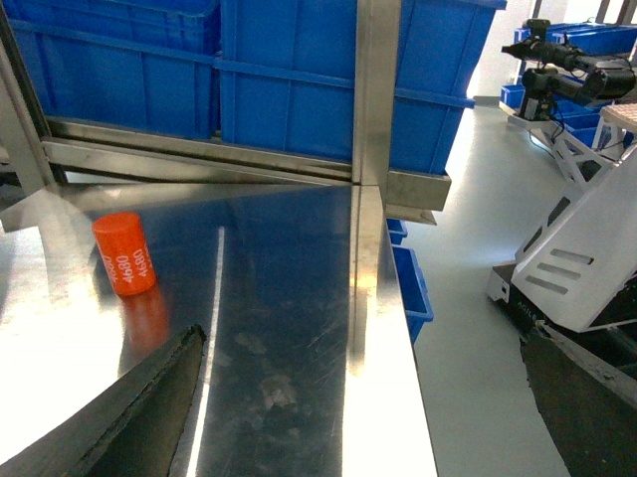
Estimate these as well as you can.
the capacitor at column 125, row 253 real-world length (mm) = 94
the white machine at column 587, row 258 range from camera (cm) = 123
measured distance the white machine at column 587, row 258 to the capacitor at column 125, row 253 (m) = 1.31
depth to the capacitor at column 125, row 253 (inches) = 17
